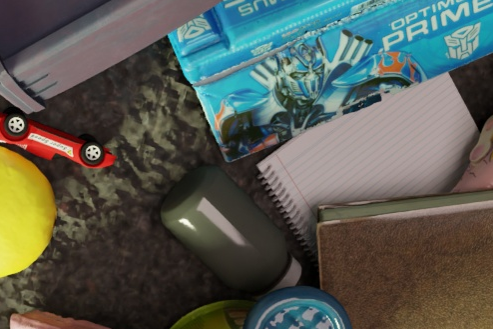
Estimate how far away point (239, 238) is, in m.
0.652
